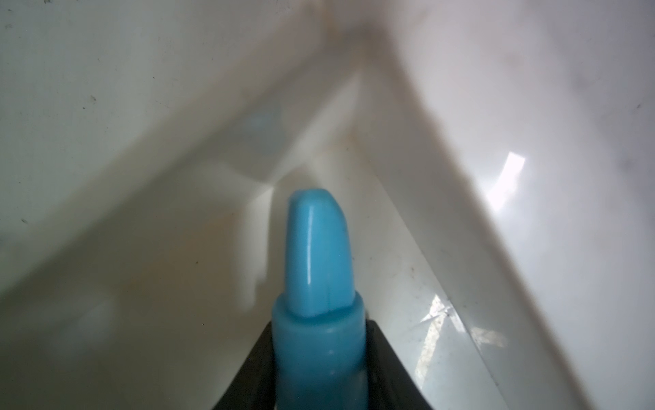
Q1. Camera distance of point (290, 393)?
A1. 7.3 cm

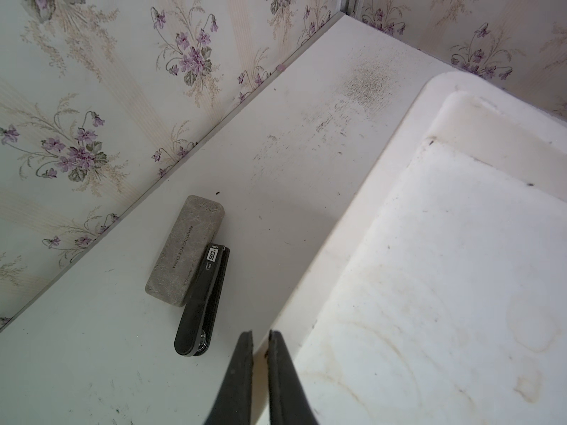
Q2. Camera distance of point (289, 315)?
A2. 10.3 cm

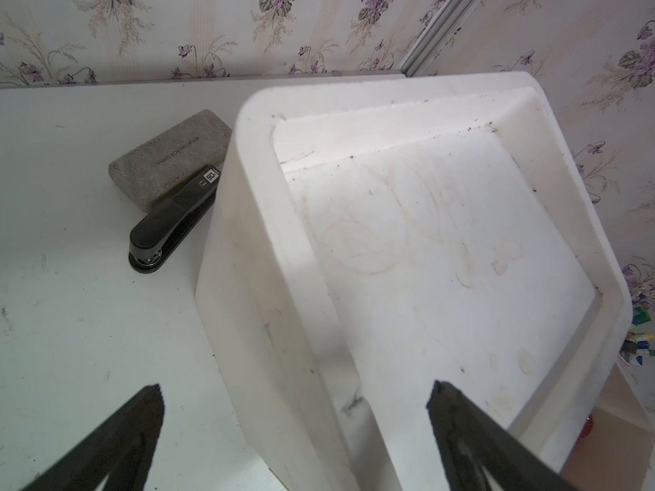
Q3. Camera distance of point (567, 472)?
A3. 48.4 cm

